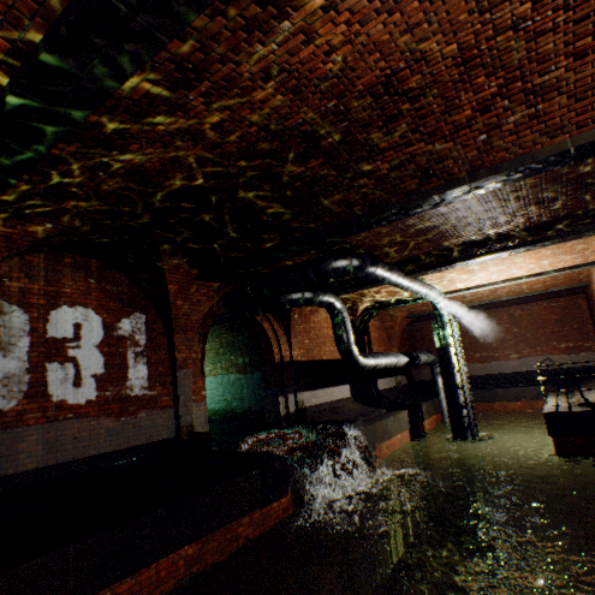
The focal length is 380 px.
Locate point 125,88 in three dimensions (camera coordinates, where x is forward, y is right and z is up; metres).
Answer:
(3.44, -1.56, 1.88)

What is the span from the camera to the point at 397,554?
12267mm

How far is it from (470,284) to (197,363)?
1068 centimetres

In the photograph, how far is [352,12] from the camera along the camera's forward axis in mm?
3280

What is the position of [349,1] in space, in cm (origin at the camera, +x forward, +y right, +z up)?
(315, 41, 236)

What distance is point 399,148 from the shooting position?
213 inches

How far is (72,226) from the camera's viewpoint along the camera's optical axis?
6.28 m

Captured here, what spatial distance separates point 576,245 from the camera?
1217 cm

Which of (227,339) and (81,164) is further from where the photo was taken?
(227,339)

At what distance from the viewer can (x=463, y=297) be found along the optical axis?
1900cm

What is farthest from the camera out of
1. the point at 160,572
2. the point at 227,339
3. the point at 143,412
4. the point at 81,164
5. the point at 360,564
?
the point at 227,339

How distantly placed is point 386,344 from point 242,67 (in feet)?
63.3

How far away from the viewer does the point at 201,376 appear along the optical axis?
10064 millimetres

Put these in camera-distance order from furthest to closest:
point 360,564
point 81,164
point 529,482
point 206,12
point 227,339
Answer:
point 529,482, point 227,339, point 360,564, point 81,164, point 206,12

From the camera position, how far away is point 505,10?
3599 millimetres

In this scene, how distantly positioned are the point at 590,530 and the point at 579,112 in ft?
36.7

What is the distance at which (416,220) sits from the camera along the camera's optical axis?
8352mm

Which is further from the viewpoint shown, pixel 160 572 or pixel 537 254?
pixel 537 254

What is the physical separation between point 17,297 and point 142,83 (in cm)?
535

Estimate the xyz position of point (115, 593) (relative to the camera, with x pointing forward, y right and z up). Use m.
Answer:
(5.04, -2.48, -4.03)

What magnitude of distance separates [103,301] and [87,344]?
3.34 feet

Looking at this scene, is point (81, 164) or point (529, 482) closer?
point (81, 164)

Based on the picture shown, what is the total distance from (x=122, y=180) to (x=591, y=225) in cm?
994
